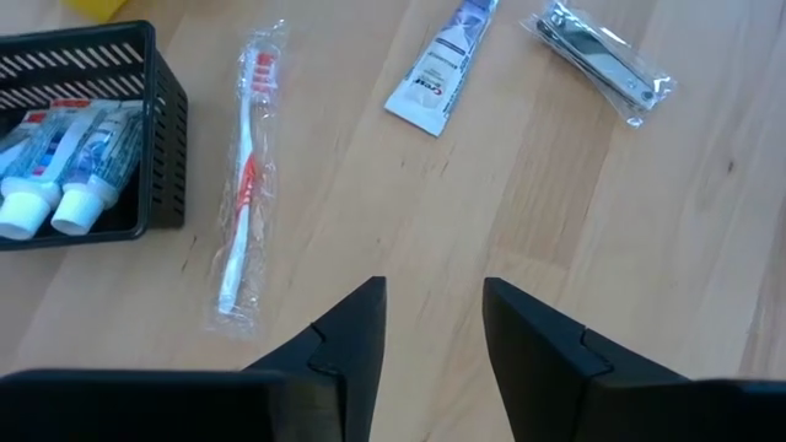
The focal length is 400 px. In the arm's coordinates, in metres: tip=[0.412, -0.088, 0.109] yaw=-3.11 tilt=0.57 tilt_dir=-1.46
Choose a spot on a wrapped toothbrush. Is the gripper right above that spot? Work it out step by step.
Wrapped toothbrush: pixel (243, 184)
Where the gripper would land: (426, 303)
Offset right in the picture: about -0.105 m
Offset up in the picture: about 0.068 m
Picture right, in the arm's axes = (cos(yaw), sin(yaw)) = (cos(-3.11), sin(-3.11)) = (-1.000, -0.032)
Picture up, in the arm's axes = (-sin(yaw), cos(yaw)) = (0.032, -1.000)
Move = offset right * picture right + offset up * picture up = -0.105 * (-1.000, -0.032) + 0.068 * (0.032, -1.000) = (0.107, -0.065) m
Goal = tip + move = (0.412, -0.088) + (0.107, -0.065) = (0.519, -0.153) m
Length of the move = sqrt(0.107^2 + (-0.065)^2) = 0.125 m
Lined up (within 0.02 m)? 0.125 >= 0.02, so no
